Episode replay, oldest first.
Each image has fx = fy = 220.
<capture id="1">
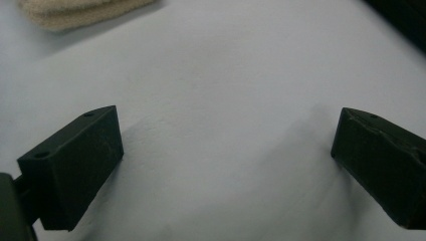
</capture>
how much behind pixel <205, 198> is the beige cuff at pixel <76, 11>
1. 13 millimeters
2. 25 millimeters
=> 2.
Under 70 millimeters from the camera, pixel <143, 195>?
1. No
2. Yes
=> 1.
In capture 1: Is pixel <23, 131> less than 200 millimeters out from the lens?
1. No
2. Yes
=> 2.
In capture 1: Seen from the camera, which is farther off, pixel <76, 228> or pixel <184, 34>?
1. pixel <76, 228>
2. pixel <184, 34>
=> 2.
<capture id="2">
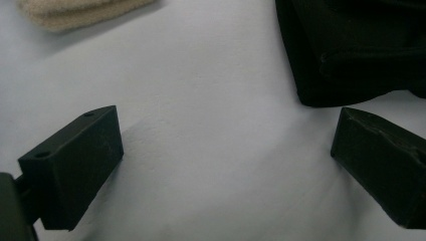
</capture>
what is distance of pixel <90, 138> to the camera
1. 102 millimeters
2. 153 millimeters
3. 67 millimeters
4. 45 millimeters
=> 3.
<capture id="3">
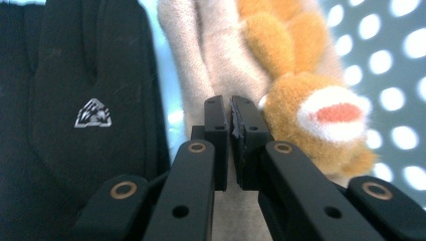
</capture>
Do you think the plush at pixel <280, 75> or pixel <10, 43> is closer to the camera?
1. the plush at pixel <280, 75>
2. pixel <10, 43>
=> 1.
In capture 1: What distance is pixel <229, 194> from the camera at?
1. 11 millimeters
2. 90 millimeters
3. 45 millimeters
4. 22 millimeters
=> 2.
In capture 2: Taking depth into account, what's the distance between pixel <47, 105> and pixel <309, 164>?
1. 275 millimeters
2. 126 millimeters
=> 2.
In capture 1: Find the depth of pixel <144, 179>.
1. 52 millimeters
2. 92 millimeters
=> 2.
